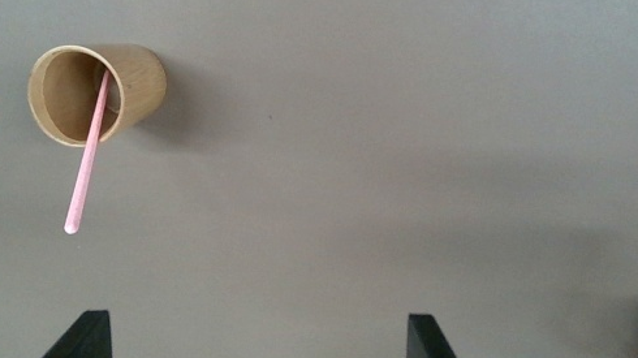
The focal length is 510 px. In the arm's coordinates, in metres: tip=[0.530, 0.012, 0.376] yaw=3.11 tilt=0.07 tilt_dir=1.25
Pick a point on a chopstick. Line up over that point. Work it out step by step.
Chopstick: pixel (85, 168)
Where the gripper would land: (290, 134)
Gap right in the picture ≈ -0.153 m
Gap up in the picture ≈ 0.002 m
Picture right, in the arm's axes = (cos(yaw), sin(yaw)) = (cos(3.11), sin(3.11)) = (-1.000, 0.032)
Picture up, in the arm's axes = (-sin(yaw), cos(yaw)) = (-0.032, -1.000)
Move = gap right × picture right + gap up × picture up = -0.153 × (-1.000, 0.032) + 0.002 × (-0.032, -1.000) = (0.153, -0.007) m
Target = tip + move = (0.530, 0.012) + (0.153, -0.007) = (0.683, 0.005) m
Length of the move = √(0.153² + (-0.007)²) = 0.153 m
Already lined up (within 0.02 m)? 0.153 ≥ 0.02, so no
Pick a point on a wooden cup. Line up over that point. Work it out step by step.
Wooden cup: pixel (125, 85)
Where the gripper would land: (290, 134)
Gap right in the picture ≈ -0.131 m
Gap up in the picture ≈ 0.062 m
Picture right, in the arm's axes = (cos(yaw), sin(yaw)) = (cos(3.11), sin(3.11)) = (-1.000, 0.032)
Picture up, in the arm's axes = (-sin(yaw), cos(yaw)) = (-0.032, -1.000)
Move = gap right × picture right + gap up × picture up = -0.131 × (-1.000, 0.032) + 0.062 × (-0.032, -1.000) = (0.129, -0.066) m
Target = tip + move = (0.530, 0.012) + (0.129, -0.066) = (0.659, -0.054) m
Length of the move = √(0.129² + (-0.066)²) = 0.145 m
Already lined up (within 0.02 m)? 0.145 ≥ 0.02, so no
